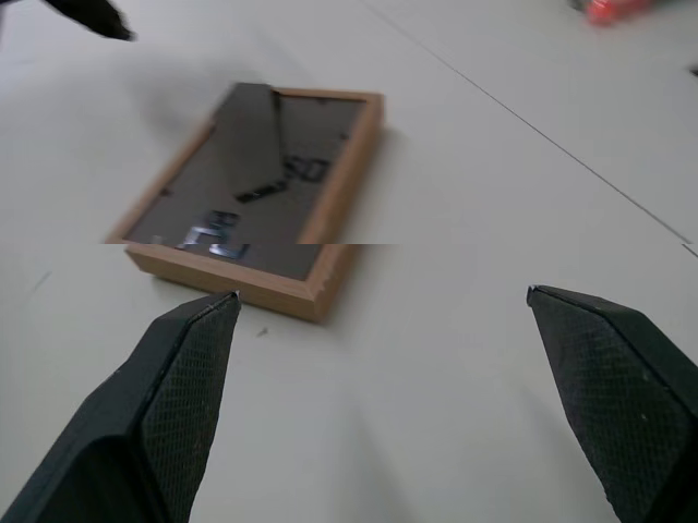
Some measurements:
Q: What's the distance between the spot at (693, 216) and the spot at (398, 31)?
A. 497 mm
B. 85 mm
C. 154 mm
D. 276 mm
A: D
Q: Find the distance between the spot at (592, 307) and the camera.
A. 53 mm
B. 113 mm
C. 77 mm
D. 164 mm
A: C
Q: Of the spot at (693, 216) and the spot at (43, 305), which has the smaller depth?
A. the spot at (43, 305)
B. the spot at (693, 216)
A: B
